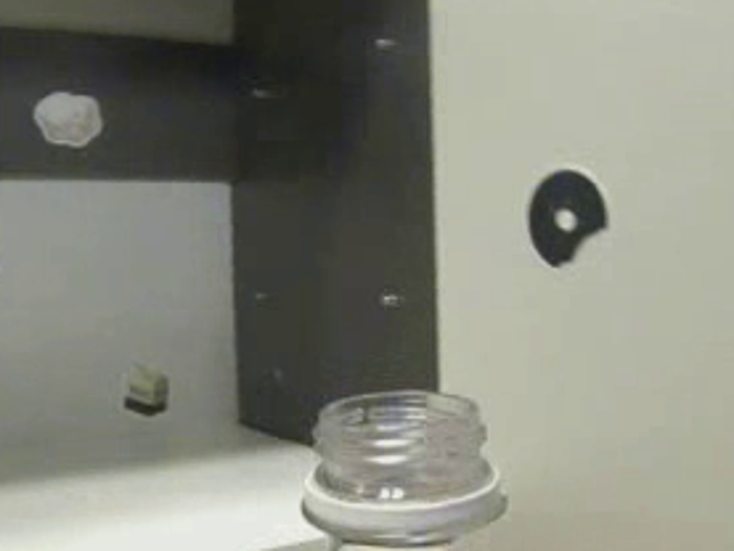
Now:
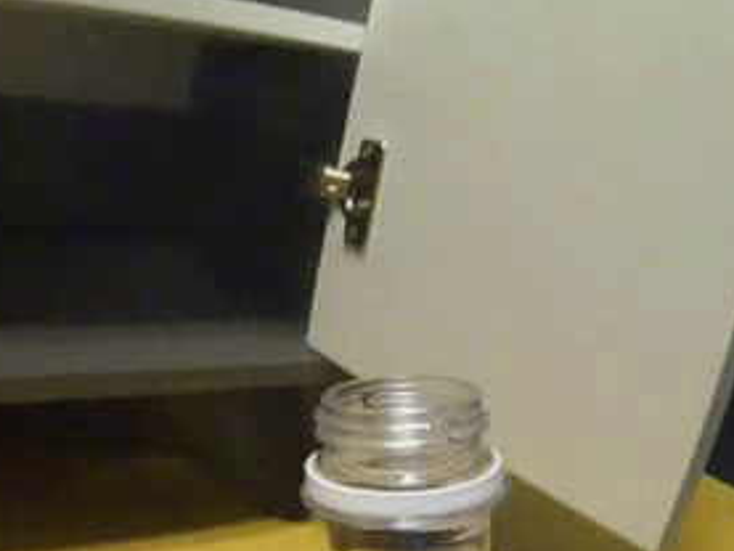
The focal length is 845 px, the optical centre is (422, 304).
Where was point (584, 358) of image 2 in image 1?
out of view
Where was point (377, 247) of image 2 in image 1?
out of view
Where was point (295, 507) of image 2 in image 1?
out of view
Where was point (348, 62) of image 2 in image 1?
hidden
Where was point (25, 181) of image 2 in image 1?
out of view
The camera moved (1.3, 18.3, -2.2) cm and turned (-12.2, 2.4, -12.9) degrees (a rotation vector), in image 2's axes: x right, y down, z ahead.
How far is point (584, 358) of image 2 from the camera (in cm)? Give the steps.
In image 1: out of view, so can't triangulate
Depth by eye ≈ 31.3 cm
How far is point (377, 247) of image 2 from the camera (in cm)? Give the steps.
In image 1: out of view, so can't triangulate
Depth by eye ≈ 40.5 cm
